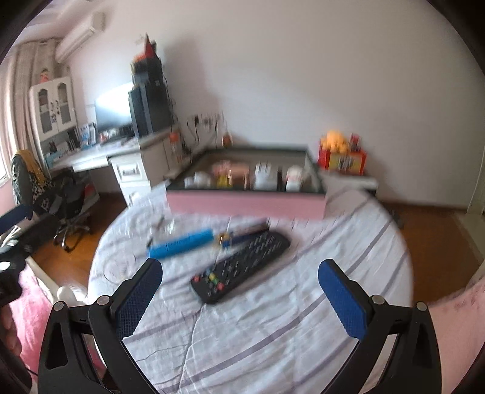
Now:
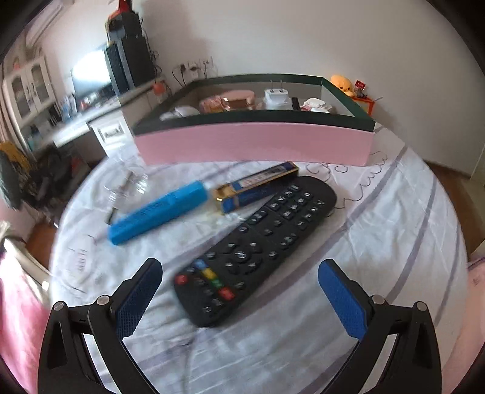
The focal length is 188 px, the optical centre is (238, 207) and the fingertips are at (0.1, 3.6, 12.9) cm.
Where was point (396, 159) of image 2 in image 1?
[352, 212]
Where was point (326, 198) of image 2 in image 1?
[282, 244]
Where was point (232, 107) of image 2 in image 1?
[232, 181]
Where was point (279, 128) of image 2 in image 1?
[261, 198]
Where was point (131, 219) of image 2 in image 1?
[164, 246]
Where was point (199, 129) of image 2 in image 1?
[211, 196]
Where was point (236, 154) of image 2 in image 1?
[233, 211]
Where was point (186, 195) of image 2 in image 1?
[201, 236]
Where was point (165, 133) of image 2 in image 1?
[189, 195]
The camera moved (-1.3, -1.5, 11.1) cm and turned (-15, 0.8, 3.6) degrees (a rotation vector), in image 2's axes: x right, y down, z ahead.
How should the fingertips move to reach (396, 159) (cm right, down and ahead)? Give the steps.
Match in image 1: (352, 212)
Lens distortion: too large to triangulate
Depth ≈ 17.8 cm
Right of the camera ≈ 21.2 cm
Down from the camera ≈ -6.5 cm
Offset = (right, down, depth) - fingertips = (21.2, -6.5, 17.8) - (0.1, 3.6, 12.9) = (21.1, -10.1, 4.9) cm
Would the fingertips close on that exact spot? no
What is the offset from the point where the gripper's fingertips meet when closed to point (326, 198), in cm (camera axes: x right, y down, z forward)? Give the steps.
Match in image 1: (282, 244)
Lens distortion: too large to triangulate
Depth ≈ 13.7 cm
Right of the camera ≈ 6.9 cm
Down from the camera ≈ -0.7 cm
Offset = (right, down, depth) - fingertips = (6.9, -0.7, 13.7) - (0.1, 3.6, 12.9) = (6.8, -4.3, 0.8) cm
Would the fingertips close on that exact spot? no
